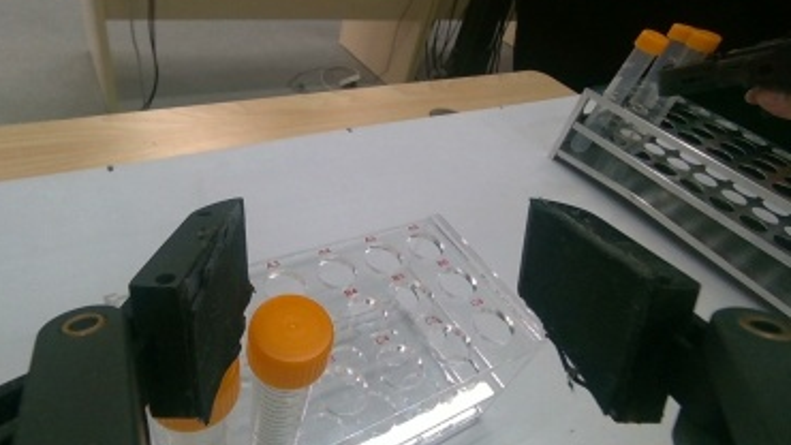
how wide would u say the orange cap located at column 291, row 330 is
Tell me briefly. Somewhere near 19 mm.
Could you estimate how far the orange cap located at column 291, row 330 is from the camera? Tell me briefly. Around 111 mm.
